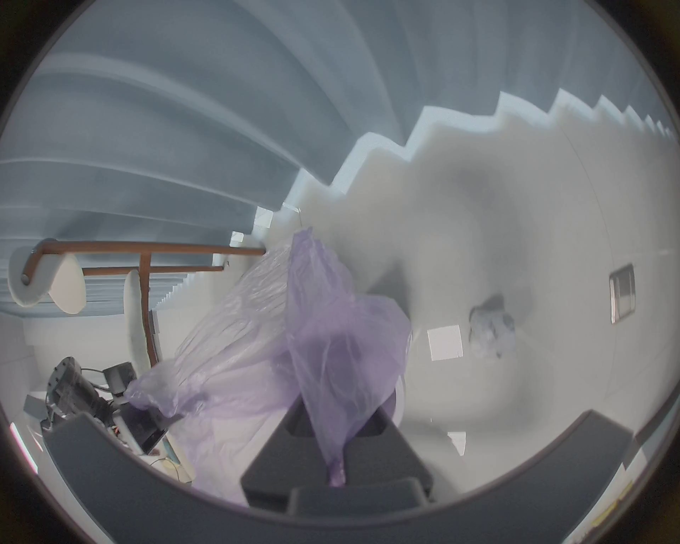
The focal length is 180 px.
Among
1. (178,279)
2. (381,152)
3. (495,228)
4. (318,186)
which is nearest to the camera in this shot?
(495,228)

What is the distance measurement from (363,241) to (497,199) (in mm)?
291

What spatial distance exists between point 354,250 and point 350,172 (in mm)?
195

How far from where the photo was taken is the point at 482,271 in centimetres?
29.0

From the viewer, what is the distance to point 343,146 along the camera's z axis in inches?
15.03

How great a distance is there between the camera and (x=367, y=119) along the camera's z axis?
315mm

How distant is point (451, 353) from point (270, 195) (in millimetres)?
590

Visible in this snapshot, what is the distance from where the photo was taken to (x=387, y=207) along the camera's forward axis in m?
0.380

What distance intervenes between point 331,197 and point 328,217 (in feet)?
0.168

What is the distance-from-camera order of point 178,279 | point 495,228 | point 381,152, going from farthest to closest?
point 178,279, point 381,152, point 495,228

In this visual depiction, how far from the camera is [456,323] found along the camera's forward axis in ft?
1.043

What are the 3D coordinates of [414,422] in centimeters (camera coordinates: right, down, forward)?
(18.1, 36.3, 35.2)

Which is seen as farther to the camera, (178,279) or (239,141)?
(178,279)

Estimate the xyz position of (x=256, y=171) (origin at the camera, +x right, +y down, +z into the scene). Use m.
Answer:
(-0.203, -0.251, 0.394)

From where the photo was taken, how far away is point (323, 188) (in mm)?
461

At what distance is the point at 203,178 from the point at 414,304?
0.524m

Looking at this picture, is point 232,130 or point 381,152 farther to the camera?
point 381,152

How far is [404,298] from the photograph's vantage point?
1.225ft

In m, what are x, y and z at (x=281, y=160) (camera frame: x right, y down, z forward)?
(-0.152, -0.296, 0.426)

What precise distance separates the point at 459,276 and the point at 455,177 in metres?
0.196

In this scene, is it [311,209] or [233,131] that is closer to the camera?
[233,131]

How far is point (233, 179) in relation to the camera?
1.199 feet

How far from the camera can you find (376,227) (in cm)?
39.6
